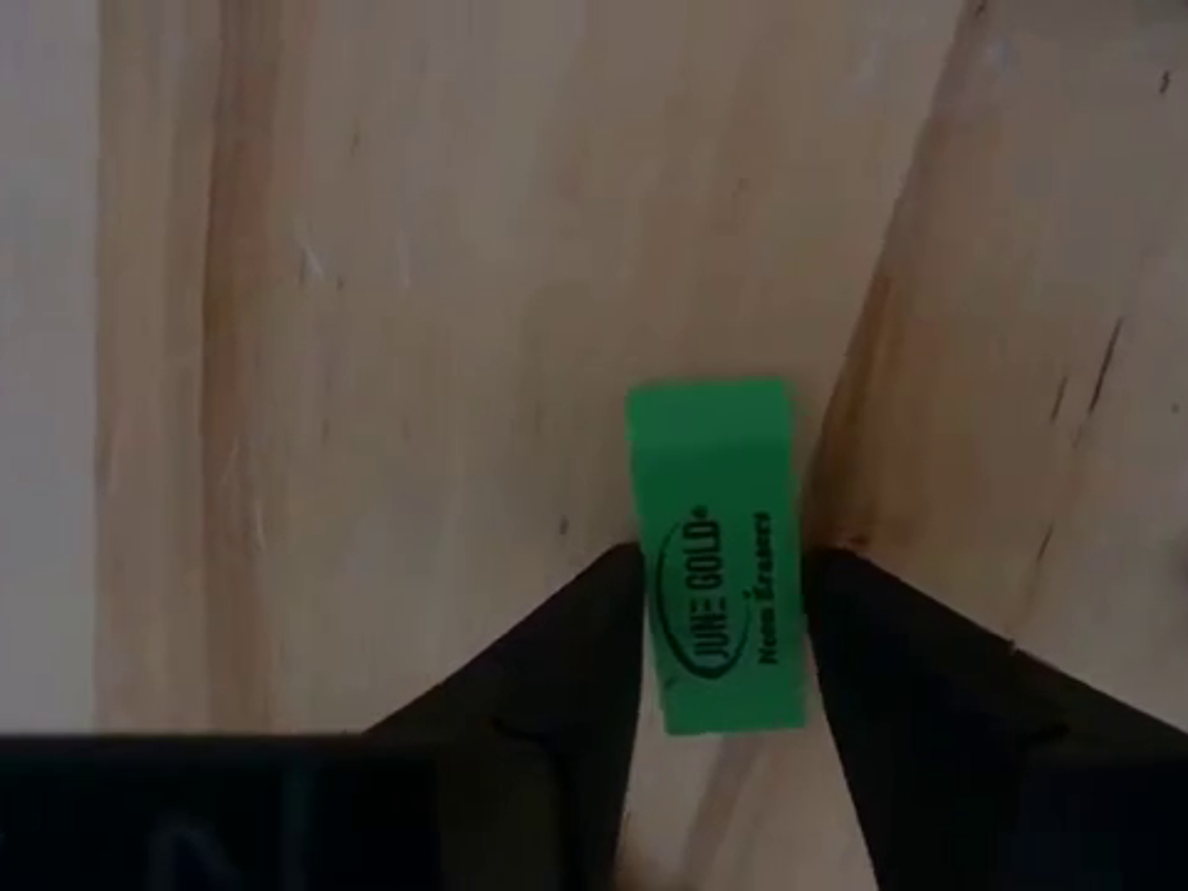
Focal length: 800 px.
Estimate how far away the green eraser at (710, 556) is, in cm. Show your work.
Actual span ≈ 1.9 cm
Edges: (647, 560), (797, 552)
Apparent span = sqrt((797 - 647)^2 + (560 - 552)^2) = 150 px
Depth = focal length * actual span / apparent span = 800 * 1.9 / 150 = 10.1 cm
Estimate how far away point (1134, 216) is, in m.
0.09
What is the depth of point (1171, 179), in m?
0.09
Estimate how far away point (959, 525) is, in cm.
10.4
